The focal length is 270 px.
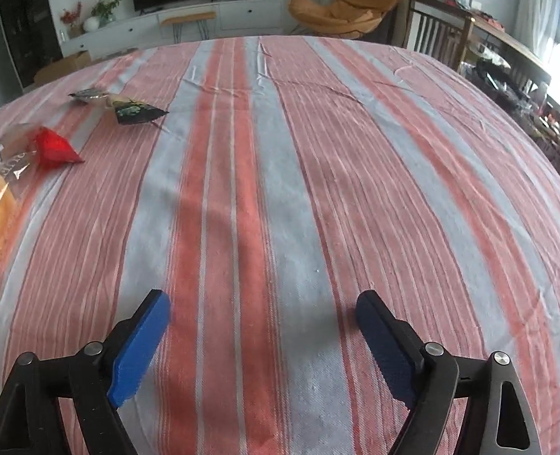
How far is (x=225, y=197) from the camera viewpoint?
15.9 cm

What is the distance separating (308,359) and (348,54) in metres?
0.438

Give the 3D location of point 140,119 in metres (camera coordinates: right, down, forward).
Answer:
(-0.120, -0.093, 0.193)

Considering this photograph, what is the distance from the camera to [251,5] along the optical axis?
1.886 metres

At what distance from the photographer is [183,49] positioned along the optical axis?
0.367 metres

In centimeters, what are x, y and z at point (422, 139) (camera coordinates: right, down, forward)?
(13.5, -8.1, 21.5)

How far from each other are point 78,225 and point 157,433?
0.451ft

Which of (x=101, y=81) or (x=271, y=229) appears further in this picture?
(x=101, y=81)

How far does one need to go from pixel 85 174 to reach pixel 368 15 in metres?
1.975

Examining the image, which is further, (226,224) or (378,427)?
(226,224)

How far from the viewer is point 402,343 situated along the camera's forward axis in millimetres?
75

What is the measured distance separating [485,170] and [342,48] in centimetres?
32.7

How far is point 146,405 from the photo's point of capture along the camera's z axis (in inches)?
3.39

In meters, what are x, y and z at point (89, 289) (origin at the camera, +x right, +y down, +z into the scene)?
(-0.103, 0.035, 0.116)

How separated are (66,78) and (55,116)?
230mm

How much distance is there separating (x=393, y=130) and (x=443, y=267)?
0.140 m

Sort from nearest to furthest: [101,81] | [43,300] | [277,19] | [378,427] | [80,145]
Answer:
[378,427]
[43,300]
[80,145]
[101,81]
[277,19]

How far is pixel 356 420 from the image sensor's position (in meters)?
0.089

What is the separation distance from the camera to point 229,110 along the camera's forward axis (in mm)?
223

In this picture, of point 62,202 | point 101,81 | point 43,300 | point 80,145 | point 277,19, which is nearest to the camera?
point 43,300

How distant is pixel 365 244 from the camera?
0.470 feet

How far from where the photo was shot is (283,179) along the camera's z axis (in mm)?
171

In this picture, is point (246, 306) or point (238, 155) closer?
point (246, 306)
